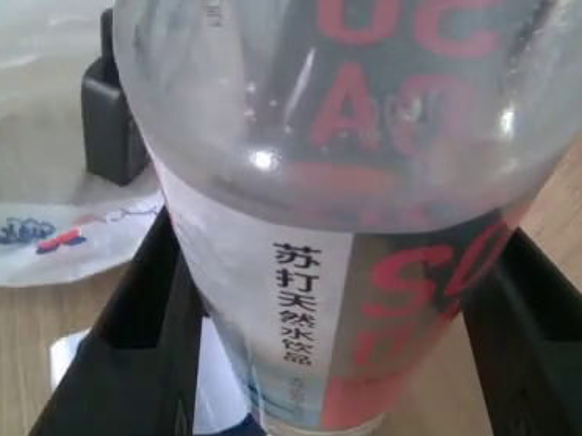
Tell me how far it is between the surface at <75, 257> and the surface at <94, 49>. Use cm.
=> Estimated: 19.2 cm.
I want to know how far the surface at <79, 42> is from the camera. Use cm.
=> I'd say 40.3 cm.
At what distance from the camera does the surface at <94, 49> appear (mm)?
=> Roughly 411 mm.
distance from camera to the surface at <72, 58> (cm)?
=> Estimated at 41.0 cm.
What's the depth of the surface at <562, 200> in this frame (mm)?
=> Depth: 370 mm.
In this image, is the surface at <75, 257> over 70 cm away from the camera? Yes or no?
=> no
